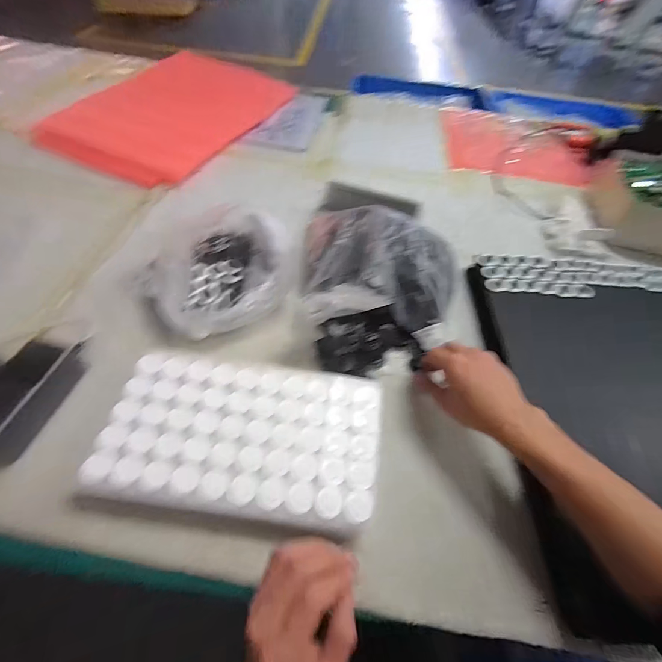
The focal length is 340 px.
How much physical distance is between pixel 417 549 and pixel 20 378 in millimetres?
496

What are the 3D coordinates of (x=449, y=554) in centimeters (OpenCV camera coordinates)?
(12.6, 23.8, 35.8)

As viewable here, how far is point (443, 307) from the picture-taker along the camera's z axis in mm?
479

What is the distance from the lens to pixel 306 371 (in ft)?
1.41

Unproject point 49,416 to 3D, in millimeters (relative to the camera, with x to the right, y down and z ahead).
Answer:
(-328, 99, 392)

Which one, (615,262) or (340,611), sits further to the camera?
(615,262)

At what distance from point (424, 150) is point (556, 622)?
85.8cm

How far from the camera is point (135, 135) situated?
0.71 m

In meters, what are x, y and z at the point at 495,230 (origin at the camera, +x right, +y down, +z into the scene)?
(0.325, -0.199, 0.664)

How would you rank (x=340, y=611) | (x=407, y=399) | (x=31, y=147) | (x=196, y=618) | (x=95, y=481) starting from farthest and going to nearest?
(x=31, y=147) > (x=196, y=618) > (x=407, y=399) > (x=95, y=481) > (x=340, y=611)

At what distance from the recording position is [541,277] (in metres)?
0.55

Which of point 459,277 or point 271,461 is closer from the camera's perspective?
point 271,461

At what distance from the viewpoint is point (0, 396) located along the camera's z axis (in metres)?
0.38

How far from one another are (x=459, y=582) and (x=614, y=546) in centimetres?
14.4

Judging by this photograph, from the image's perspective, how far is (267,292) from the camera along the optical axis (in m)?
0.48

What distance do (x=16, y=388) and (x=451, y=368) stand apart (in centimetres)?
50.2

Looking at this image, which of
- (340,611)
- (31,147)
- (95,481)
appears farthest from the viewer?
(31,147)

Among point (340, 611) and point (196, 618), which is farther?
point (196, 618)

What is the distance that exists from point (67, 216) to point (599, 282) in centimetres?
91.3

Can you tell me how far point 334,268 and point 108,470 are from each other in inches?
13.86

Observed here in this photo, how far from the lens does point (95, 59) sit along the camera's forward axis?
996 mm

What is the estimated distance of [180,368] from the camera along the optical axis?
40.7 cm

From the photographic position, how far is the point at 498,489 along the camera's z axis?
0.40 metres
